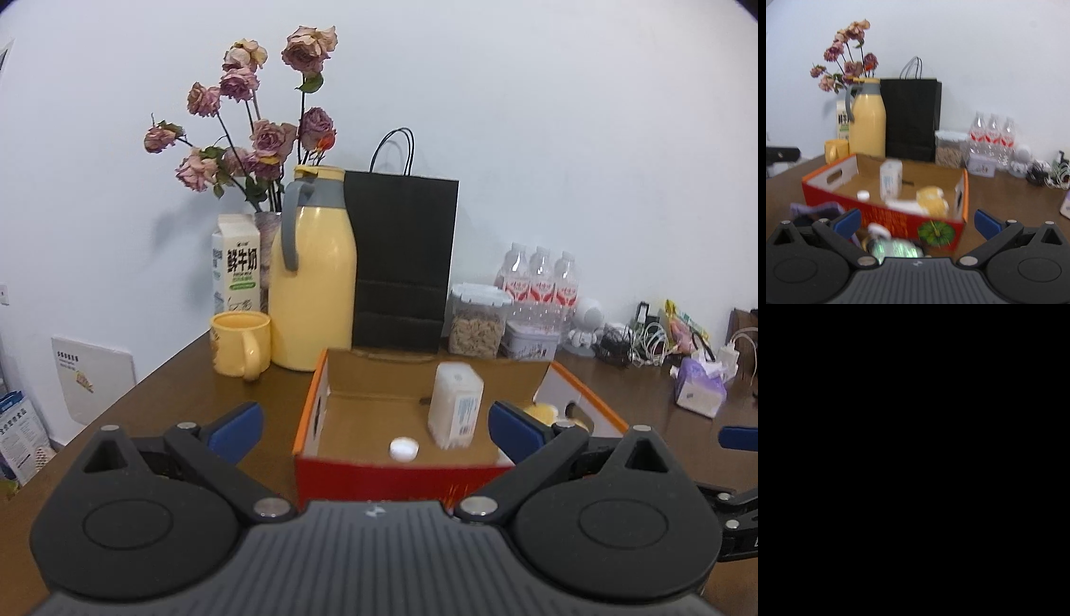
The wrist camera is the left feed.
What distance separates the white bottle located at (455, 405) from the dark brown wooden table located at (155, 403)?
A) 0.208 m
B) 0.380 m
C) 0.696 m
D) 1.274 m
B
How far away does the white bottle located at (455, 405) sit from the point where this was shot?
A) 0.652 m
B) 1.181 m
C) 0.360 m
D) 0.199 m
C
How far is the dark brown wooden table located at (155, 403) from where the picture was taken?
A) 0.397 m
B) 0.217 m
C) 0.727 m
A
